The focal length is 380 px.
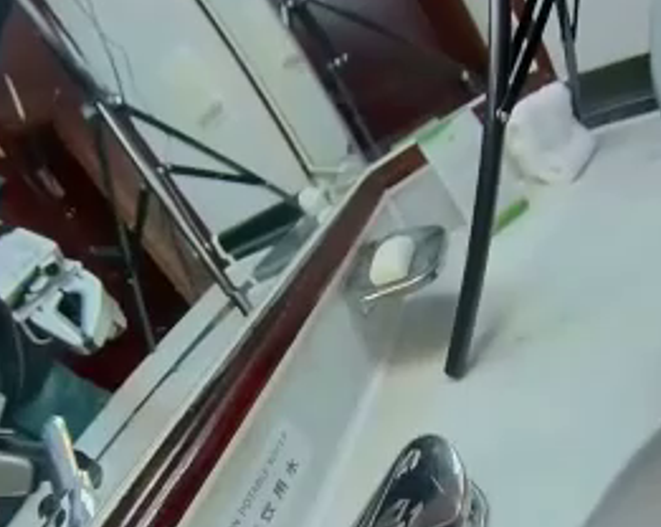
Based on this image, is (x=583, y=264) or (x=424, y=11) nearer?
(x=583, y=264)

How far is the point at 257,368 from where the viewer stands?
0.771 ft

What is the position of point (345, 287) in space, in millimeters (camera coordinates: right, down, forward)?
(13, 21, 337)

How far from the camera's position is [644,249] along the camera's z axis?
31.1 centimetres

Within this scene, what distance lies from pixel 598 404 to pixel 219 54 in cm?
84.6

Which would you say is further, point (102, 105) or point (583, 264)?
point (102, 105)

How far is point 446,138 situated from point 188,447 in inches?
17.25

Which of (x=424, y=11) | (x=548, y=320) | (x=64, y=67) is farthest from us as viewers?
(x=424, y=11)

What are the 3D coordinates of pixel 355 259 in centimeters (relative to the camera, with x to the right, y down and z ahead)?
(2.4, -0.4, 36.6)

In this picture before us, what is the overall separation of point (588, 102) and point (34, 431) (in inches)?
42.00

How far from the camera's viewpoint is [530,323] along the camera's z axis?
1.017 ft

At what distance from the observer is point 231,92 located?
0.777 m

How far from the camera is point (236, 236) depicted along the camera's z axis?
97.9 cm

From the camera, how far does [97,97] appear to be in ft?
1.643

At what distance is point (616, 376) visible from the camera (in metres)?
0.224

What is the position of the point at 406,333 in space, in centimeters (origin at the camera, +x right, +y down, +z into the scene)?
(7.8, 6.9, 38.2)

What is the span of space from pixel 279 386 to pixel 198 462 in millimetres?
80

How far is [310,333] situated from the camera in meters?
0.286

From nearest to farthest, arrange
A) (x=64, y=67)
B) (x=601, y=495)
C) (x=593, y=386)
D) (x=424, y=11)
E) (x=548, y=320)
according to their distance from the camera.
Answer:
(x=601, y=495)
(x=593, y=386)
(x=548, y=320)
(x=64, y=67)
(x=424, y=11)

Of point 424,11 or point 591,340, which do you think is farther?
point 424,11

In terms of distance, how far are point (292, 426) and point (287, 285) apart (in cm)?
10.6

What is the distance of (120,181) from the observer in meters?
0.592

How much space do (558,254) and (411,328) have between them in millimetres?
169
